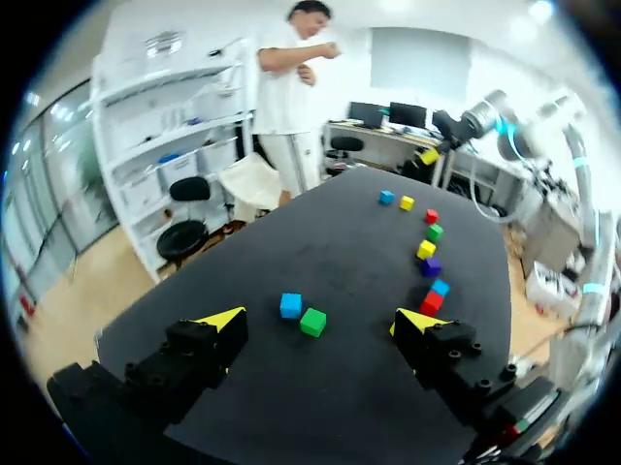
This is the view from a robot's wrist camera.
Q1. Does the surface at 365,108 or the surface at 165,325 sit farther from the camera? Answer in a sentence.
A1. When the surface at 365,108 and the surface at 165,325 are compared by camera distance, the farther is the surface at 365,108.

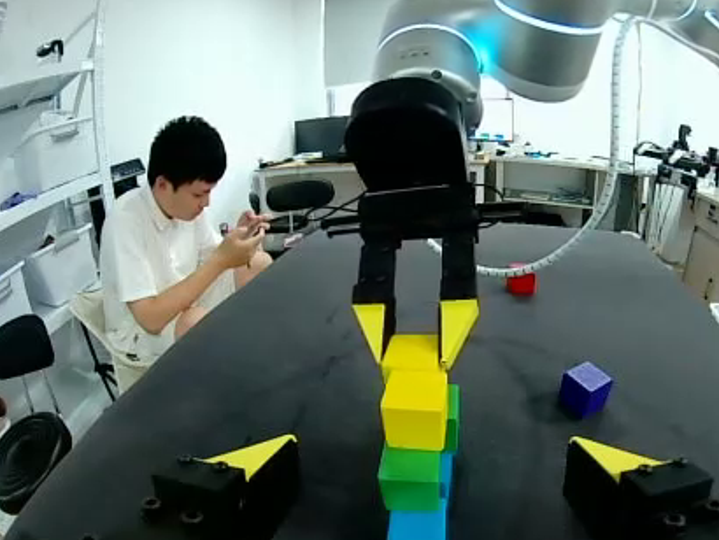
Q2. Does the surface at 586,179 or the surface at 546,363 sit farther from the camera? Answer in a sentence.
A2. When the surface at 586,179 and the surface at 546,363 are compared by camera distance, the farther is the surface at 586,179.

